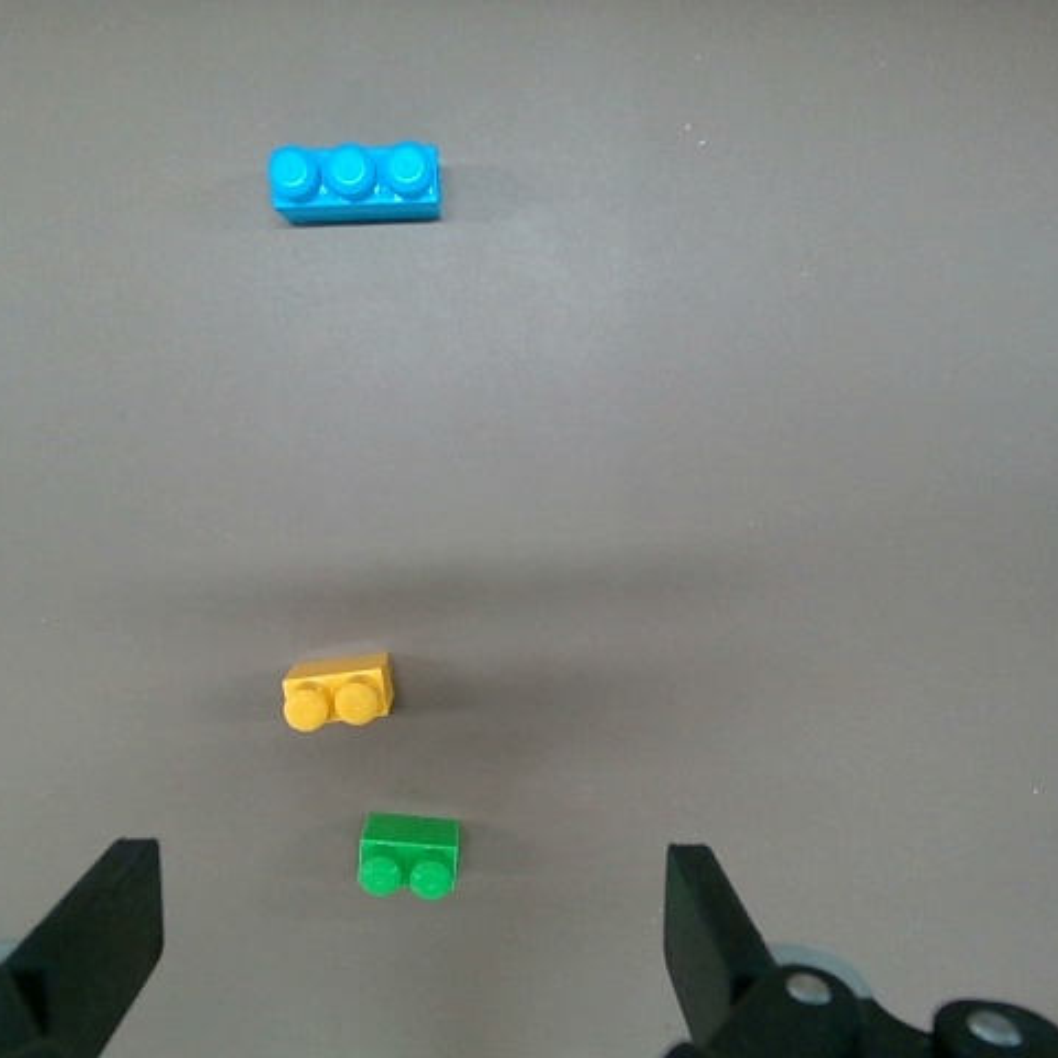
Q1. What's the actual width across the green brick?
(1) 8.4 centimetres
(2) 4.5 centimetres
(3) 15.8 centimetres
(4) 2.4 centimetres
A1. (2)

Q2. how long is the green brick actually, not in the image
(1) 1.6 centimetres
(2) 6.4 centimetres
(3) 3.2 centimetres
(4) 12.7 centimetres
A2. (2)

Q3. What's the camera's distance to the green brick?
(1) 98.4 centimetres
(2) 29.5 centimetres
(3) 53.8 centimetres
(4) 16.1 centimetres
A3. (3)

